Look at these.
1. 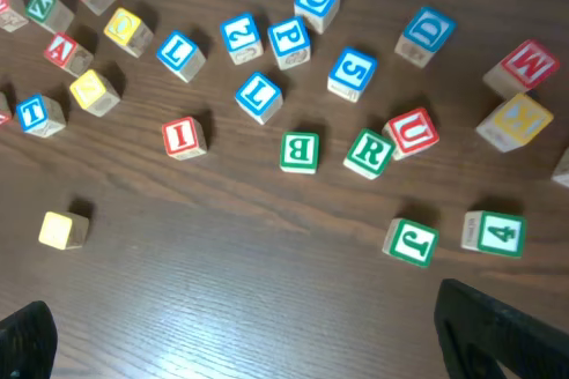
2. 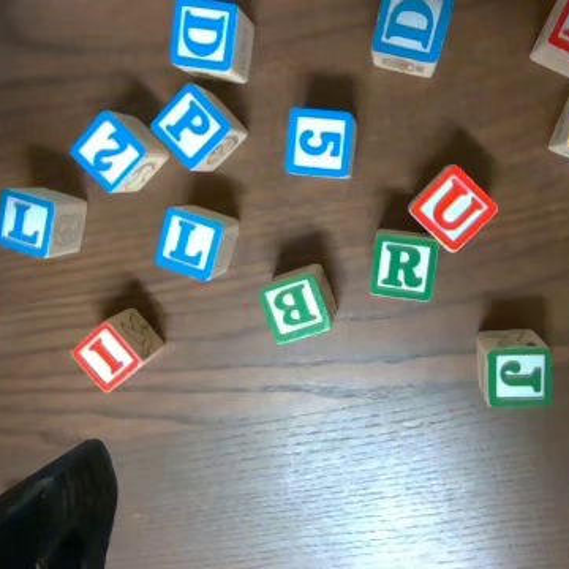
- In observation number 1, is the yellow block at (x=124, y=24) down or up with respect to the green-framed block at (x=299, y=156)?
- Up.
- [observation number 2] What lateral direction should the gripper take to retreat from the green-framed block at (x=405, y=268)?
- Left.
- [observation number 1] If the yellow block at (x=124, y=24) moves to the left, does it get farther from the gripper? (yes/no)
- Yes.
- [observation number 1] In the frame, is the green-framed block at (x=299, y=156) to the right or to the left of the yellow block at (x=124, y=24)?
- Right.
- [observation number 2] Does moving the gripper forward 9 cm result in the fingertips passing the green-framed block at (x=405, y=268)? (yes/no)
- No.
